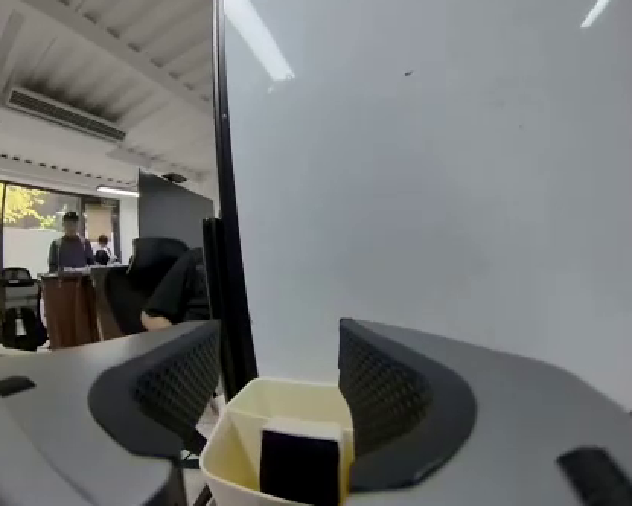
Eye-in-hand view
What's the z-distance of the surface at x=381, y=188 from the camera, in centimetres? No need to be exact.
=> 19 cm.
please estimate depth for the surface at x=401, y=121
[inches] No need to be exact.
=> 7 in.
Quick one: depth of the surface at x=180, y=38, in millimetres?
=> 1317 mm.
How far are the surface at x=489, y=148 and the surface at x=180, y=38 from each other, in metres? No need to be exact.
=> 2.61 m.
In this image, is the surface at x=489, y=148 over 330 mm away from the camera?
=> Nope.
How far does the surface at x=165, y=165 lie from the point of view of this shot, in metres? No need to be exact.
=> 3.13 m.
